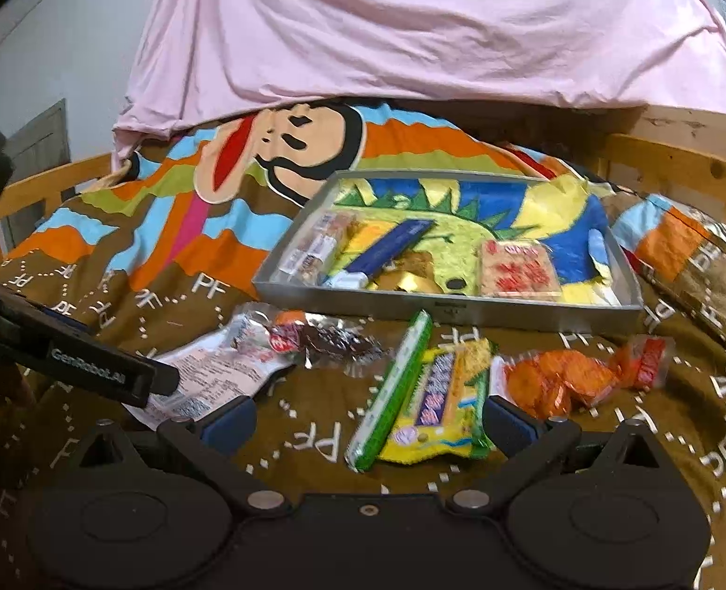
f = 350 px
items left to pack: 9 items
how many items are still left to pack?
there are 9 items left to pack.

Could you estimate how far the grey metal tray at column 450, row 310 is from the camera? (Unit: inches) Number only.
11

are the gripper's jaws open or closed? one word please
open

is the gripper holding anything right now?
no, the gripper isn't holding anything.

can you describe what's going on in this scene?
a grey tray with a colourful cartoon-style lining sits on a brown patterned blanket with several packaged items inside it. more wrapped items, including a green stick and a yellow packet, lie on the blanket in front of it. a pink cloth hangs across the back and a black gripper is at the bottom of the view.

